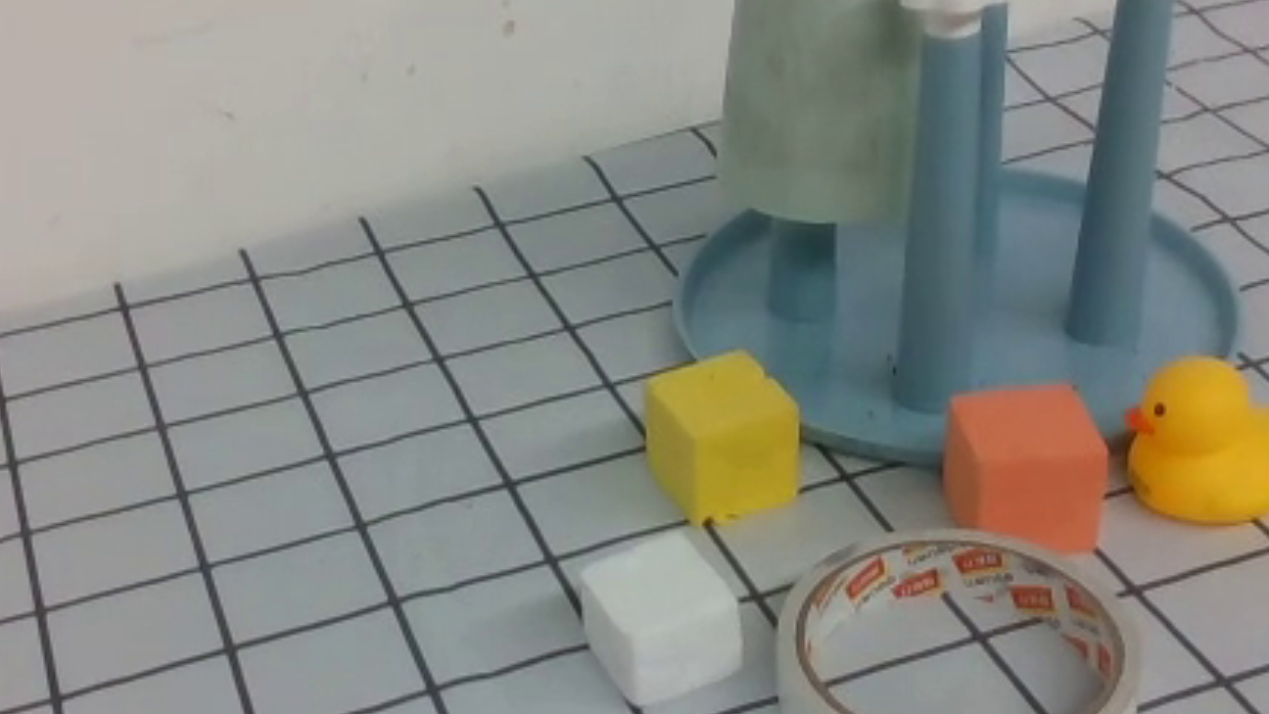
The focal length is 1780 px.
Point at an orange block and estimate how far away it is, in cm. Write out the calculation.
Location: (1023, 453)
Edges: (944, 468), (1105, 468)
Apparent size = 1105 - 944 = 161 px
Real size ≈ 4.2 cm
Depth = focal length × real size / apparent size = 1780 × 4.2 / 161 = 46.4 cm
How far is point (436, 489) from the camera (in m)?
0.514
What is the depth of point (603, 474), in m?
0.516
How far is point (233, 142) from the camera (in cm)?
61.0
